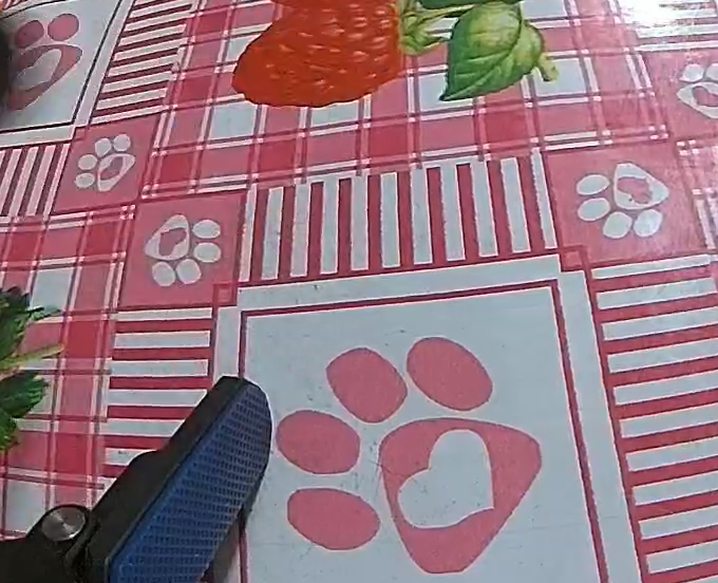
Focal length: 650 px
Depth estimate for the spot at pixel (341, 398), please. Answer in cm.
12.3 centimetres
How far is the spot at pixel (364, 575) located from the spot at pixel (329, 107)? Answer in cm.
10.5 centimetres
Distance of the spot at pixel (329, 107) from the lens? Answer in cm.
15.4 centimetres
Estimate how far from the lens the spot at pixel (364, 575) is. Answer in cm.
10.8 centimetres
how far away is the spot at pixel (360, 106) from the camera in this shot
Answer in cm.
15.2 centimetres
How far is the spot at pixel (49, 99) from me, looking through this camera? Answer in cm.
18.1 centimetres
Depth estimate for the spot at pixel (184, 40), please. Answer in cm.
17.8 centimetres
